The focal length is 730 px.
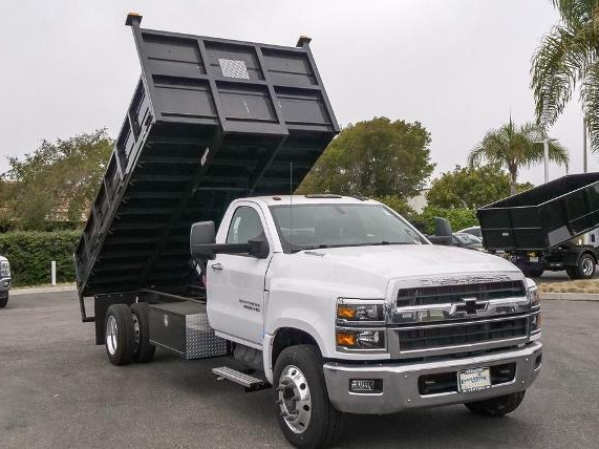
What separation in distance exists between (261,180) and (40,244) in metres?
16.1

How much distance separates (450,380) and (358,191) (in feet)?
154

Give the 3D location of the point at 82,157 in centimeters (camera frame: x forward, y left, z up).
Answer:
(3076, 915, 281)

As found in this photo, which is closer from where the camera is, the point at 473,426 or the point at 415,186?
the point at 473,426

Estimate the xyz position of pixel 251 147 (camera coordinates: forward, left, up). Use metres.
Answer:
(8.43, 0.56, 0.89)

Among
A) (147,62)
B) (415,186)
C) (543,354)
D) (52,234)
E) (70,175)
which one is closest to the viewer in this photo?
(147,62)

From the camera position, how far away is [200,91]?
793 centimetres

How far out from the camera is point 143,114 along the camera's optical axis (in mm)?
8028

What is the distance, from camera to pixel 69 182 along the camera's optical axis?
1172 inches

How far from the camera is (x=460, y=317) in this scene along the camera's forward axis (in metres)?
5.29

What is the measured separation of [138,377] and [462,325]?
463 centimetres

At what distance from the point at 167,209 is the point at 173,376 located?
6.60 ft

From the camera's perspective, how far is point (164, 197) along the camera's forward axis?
879 cm

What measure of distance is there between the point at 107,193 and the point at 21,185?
22125mm

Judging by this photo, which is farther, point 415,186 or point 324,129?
point 415,186

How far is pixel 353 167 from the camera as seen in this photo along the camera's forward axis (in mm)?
52446

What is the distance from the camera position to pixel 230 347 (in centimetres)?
751

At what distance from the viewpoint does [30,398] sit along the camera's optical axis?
758 centimetres

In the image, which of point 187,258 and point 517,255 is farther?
point 517,255

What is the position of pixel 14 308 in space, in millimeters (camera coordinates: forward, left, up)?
(16861, 6588, -1950)

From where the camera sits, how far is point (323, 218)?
6852 millimetres

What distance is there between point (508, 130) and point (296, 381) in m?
33.2

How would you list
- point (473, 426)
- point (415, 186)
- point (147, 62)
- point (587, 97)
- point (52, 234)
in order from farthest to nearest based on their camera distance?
1. point (415, 186)
2. point (52, 234)
3. point (587, 97)
4. point (147, 62)
5. point (473, 426)
